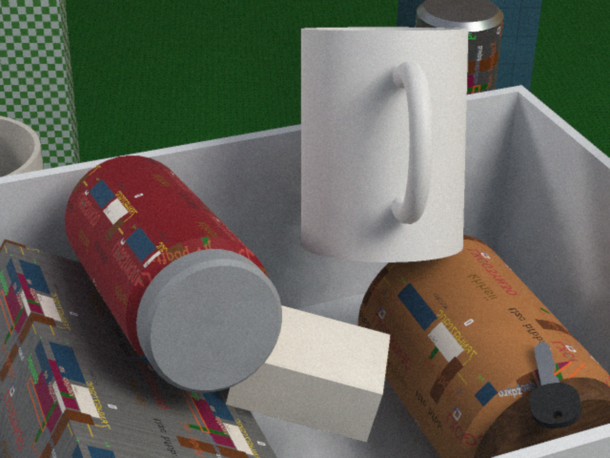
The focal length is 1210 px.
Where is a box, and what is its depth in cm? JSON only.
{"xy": [319, 376], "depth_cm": 50.8}
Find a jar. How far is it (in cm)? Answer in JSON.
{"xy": [172, 275], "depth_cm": 46.2}
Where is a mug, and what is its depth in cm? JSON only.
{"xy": [376, 142], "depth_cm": 53.9}
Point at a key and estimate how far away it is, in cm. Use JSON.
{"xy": [553, 394], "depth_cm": 51.2}
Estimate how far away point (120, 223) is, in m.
0.515
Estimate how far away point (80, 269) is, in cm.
57.5
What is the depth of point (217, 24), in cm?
332.4
